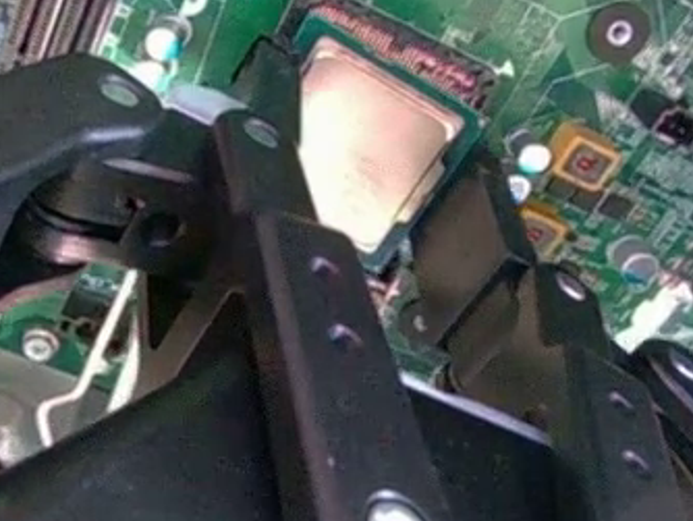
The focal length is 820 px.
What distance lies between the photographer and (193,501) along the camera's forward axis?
6.7cm

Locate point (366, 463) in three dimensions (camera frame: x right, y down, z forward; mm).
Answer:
(2, 17, 70)

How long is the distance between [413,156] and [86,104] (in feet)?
0.229

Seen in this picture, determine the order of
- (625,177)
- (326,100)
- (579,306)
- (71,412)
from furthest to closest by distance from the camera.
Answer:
1. (71,412)
2. (625,177)
3. (326,100)
4. (579,306)

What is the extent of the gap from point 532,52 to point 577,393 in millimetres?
83

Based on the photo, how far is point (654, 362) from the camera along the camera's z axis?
123 millimetres

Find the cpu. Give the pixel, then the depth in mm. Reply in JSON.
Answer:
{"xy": [374, 138], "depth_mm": 152}

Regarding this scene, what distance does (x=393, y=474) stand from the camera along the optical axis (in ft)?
0.232

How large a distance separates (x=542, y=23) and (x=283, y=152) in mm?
73

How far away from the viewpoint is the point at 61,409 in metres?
0.204

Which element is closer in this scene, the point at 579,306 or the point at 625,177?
the point at 579,306

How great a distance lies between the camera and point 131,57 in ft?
0.510

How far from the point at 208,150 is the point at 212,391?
0.138 ft

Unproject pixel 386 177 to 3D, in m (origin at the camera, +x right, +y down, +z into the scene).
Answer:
(0.008, -0.016, 0.155)

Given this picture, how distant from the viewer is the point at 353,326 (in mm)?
84

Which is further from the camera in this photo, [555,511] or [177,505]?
[555,511]

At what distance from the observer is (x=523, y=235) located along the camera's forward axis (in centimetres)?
13.6

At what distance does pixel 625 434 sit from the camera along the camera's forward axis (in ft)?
0.308
